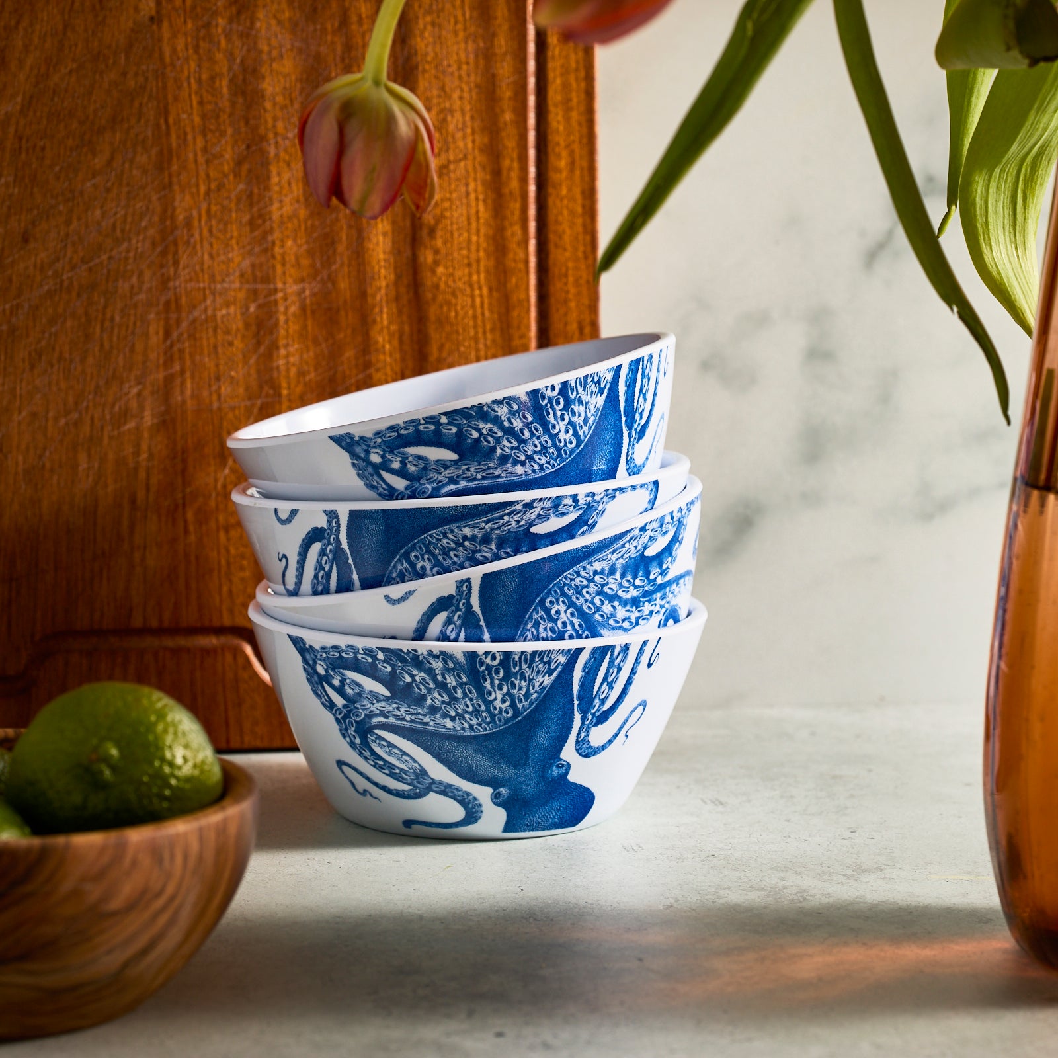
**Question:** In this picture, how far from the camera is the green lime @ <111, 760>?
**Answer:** Judging by eye, the green lime @ <111, 760> is 51 centimetres from the camera.

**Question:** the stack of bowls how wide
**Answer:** Width-wise, the stack of bowls comes in at 16 centimetres.

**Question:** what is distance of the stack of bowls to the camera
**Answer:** The stack of bowls appears at a camera distance of 63 centimetres.

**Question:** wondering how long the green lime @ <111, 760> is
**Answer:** The real-world length of the green lime @ <111, 760> comes to approximately 6 centimetres.

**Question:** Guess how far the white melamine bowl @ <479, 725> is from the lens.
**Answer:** The estimated depth of the white melamine bowl @ <479, 725> from the camera is 63 centimetres.

